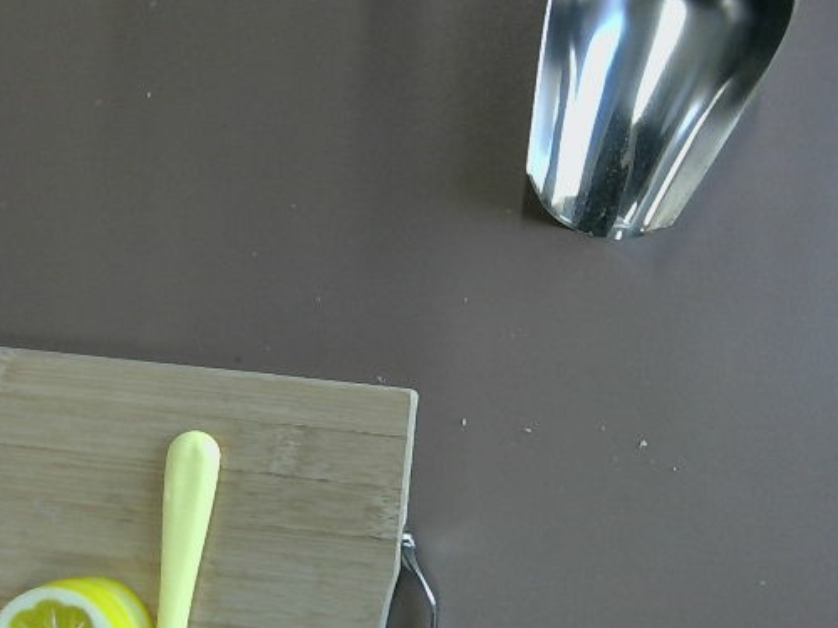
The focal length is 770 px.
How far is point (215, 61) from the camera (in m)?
0.361
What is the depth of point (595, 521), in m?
0.350
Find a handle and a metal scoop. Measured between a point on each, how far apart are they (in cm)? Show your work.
Handle: at (191, 473), depth ~ 33.0 cm
Metal scoop: at (664, 27), depth ~ 33.2 cm
Offset in the image plane ~ 27.8 cm
Depth offset = 33.2 - 33.0 = 0.2 cm
Total distance = sqrt(offset in the image plane**2 + depth offset**2) = sqrt(27.8**2 + 0.2**2) = 27.8 cm
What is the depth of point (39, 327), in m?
0.360
